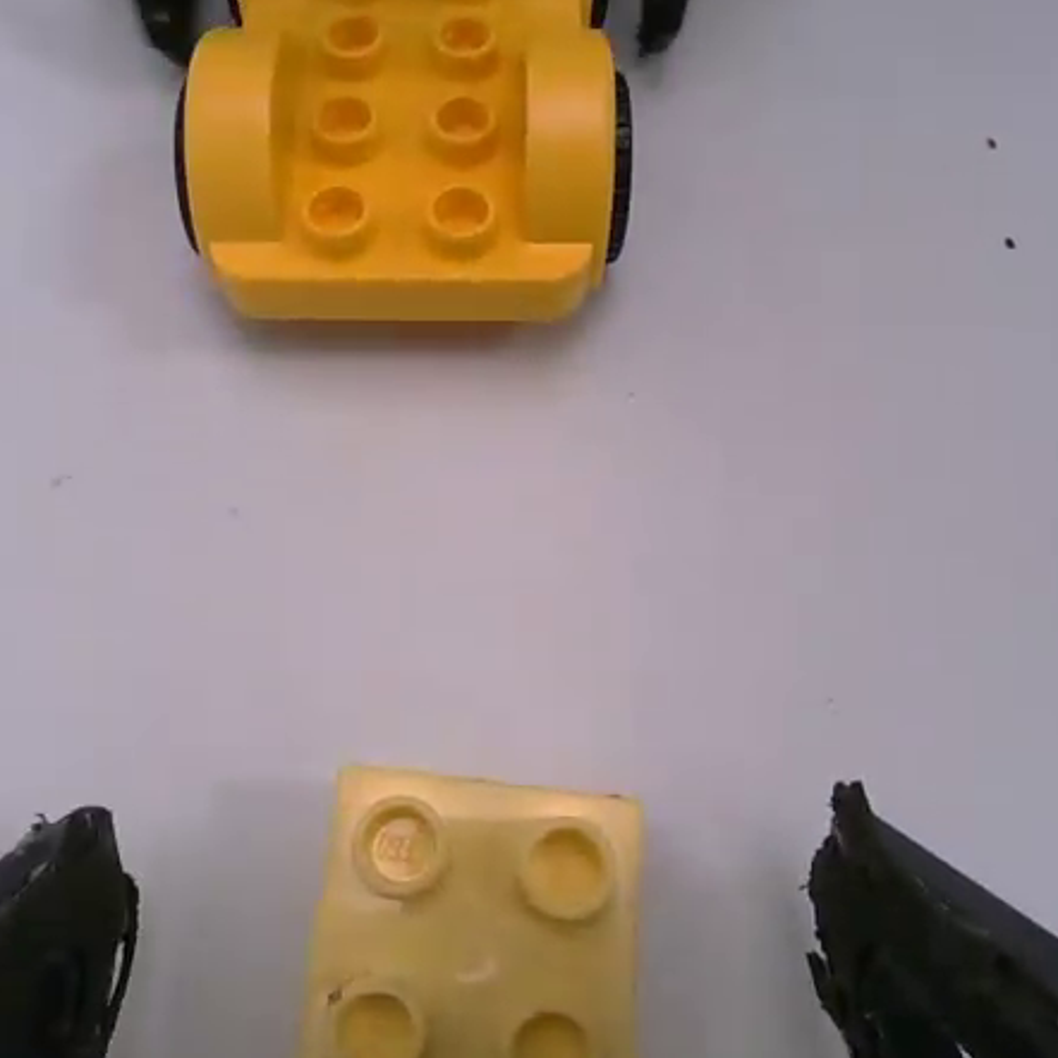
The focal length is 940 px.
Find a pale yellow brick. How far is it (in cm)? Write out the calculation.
Pixel: (475, 961)
Opposite edges: (315, 929), (638, 935)
Size in pixels = √((638 − 315)² + (935 − 929)²) = 323 px
Actual size ≈ 3.1 cm
Depth = focal length × actual size / size in pixels = 940 × 3.1 / 323 = 9.0 cm
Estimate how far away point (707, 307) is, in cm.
14.2
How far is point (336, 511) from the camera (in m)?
0.129
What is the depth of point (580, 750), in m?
0.117
